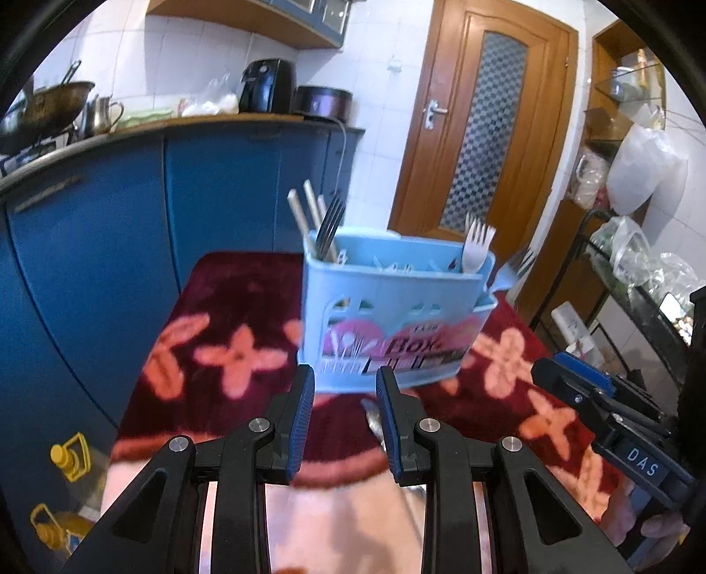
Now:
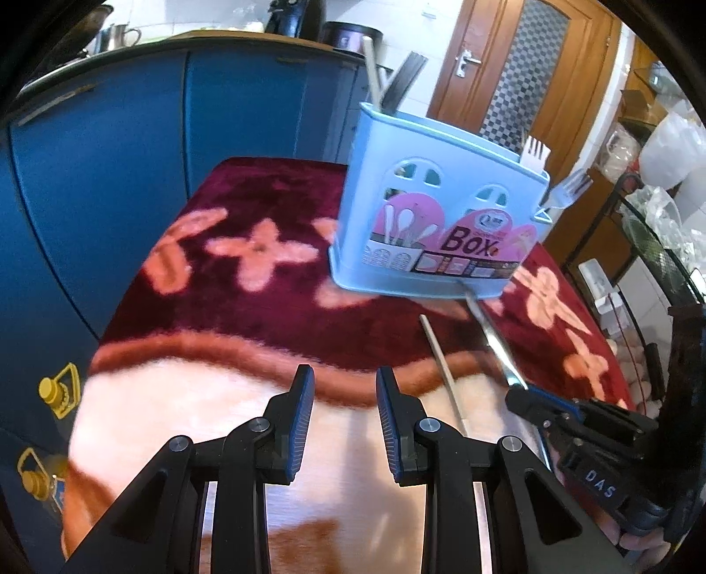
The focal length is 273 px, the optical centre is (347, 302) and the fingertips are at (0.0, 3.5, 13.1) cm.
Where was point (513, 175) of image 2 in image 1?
[443, 287]
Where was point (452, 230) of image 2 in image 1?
[392, 341]
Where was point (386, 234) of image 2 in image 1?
[335, 352]
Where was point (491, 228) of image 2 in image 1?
[428, 332]
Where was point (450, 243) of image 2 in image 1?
[393, 349]
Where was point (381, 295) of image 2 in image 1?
[340, 393]
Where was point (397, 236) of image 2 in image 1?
[344, 352]
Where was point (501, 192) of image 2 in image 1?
[433, 303]
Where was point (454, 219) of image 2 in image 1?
[392, 333]
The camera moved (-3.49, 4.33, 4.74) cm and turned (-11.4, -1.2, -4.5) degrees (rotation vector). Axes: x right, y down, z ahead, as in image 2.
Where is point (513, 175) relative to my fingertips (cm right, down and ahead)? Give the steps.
Same point in image 1: (443, 287)
Lens distortion: too large to triangulate
Estimated depth: about 15.2 cm
Right of the camera: about 11.7 cm
Down from the camera: about -9.0 cm
Offset = (right, down, depth) - fingertips = (11.7, -9.0, 15.2) - (0.0, 3.5, 13.1) = (11.7, -12.5, 2.1) cm
Between the fingers? no
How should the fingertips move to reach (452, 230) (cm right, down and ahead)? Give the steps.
Same point in image 1: (392, 341)
Lens distortion: too large to triangulate
Estimated depth: about 18.4 cm
Right of the camera: about 7.7 cm
Down from the camera: about -5.2 cm
Offset = (right, down, depth) - fingertips = (7.7, -5.2, 18.4) - (0.0, 3.5, 13.1) = (7.7, -8.7, 5.3) cm
Between the fingers? no
